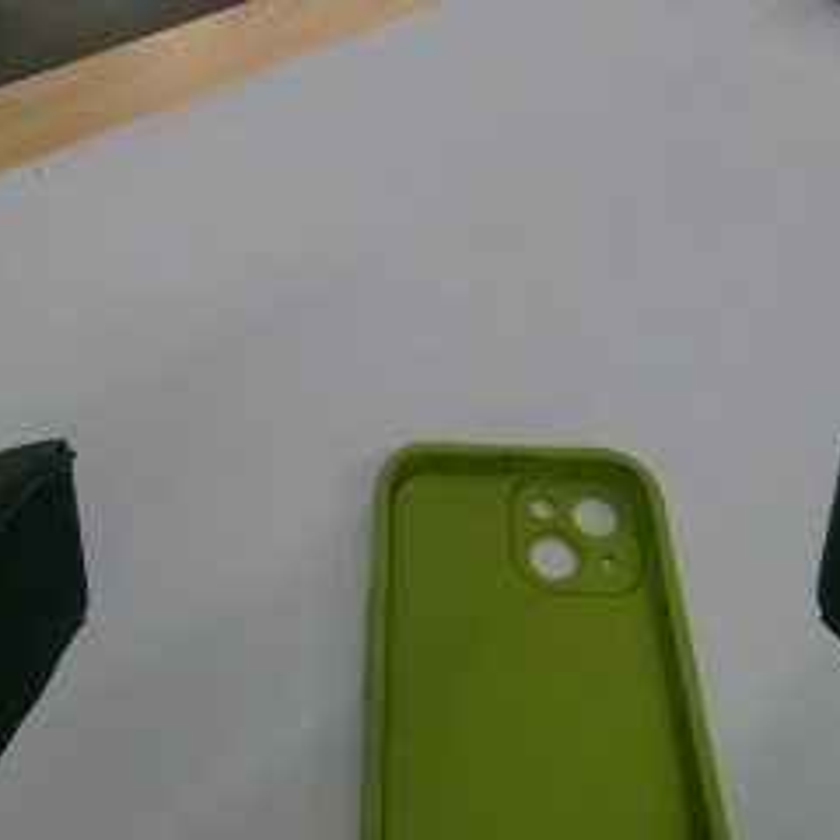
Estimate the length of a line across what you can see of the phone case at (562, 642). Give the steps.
Real size ≈ 7.6 cm
Edges: (369, 642), (687, 642)
Size in the image = 687 - 369 = 318 px
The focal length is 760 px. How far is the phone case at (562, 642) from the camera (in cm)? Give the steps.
Distance = focal length · real size / size in the image = 760 · 7.6 / 318 = 18.2 cm
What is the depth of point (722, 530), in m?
0.206
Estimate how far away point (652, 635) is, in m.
0.188
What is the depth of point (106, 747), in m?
0.171
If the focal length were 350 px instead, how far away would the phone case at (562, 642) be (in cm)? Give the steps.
Distance = focal length · real size / size in the image = 350 · 7.6 / 318 = 8.4 cm
